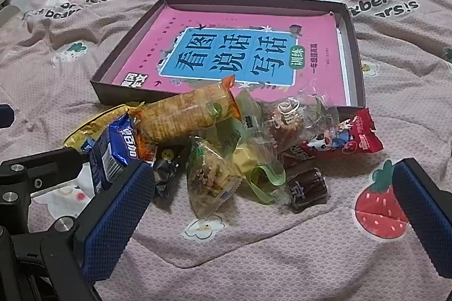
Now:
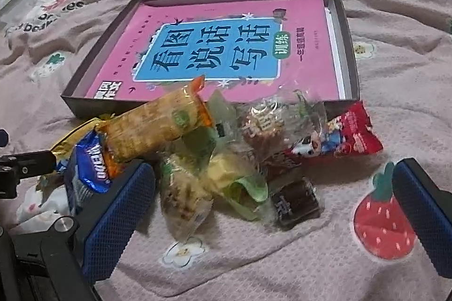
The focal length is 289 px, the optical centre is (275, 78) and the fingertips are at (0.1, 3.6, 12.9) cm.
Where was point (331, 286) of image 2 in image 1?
[335, 260]
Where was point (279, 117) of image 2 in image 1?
[300, 114]
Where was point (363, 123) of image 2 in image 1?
[368, 126]
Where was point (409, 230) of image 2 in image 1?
[402, 218]
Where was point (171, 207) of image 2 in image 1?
[199, 185]
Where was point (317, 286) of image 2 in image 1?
[323, 259]
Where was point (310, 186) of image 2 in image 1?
[320, 175]
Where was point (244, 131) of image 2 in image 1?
[271, 124]
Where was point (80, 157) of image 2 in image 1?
[113, 136]
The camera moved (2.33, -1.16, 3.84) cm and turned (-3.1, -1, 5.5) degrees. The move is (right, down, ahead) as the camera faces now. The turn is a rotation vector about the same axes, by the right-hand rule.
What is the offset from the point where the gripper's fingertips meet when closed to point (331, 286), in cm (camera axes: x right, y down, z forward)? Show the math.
Same point in image 1: (335, 260)
Lens distortion: too large to triangulate
Estimated depth: about 13.9 cm
Right of the camera: about 3.4 cm
Down from the camera: about 12.6 cm
From the fingertips = (right, down, depth) - fingertips = (3.4, 12.6, 13.9) - (0.1, 3.6, 12.9) = (3.3, 9.0, 1.0) cm
Between the fingers? no
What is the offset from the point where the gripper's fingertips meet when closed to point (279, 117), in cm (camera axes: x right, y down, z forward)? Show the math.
Same point in image 1: (300, 114)
Lens distortion: small
With the camera's turn undone = (300, 114) rotated by (3.1, 1, -5.5) degrees = (308, 95)
Parallax in x = 308 - 279 = 29 px
Pixels from centre = 308 - 275 = 33 px
Depth = (focal length * move right - pixels from centre * move ahead) / parallax = (289 * 2.33 - 33 * 3.84) / 29 = (673.37 - 126.72) / 29 = 546.65 / 29 = 18.8 cm
Right of the camera = (x - centre x) * depth / focal length = (279 - 275) * 18.8 / 289 = 0.3 cm
Down from the camera = (y - centre y) * depth / focal length = (117 - 78) * 18.8 / 289 = 2.5 cm
From the fingertips = (right, down, depth) - fingertips = (0.3, 2.5, 18.8) - (0.1, 3.6, 12.9) = (0.2, -1.1, 5.9) cm
Between the fingers? no
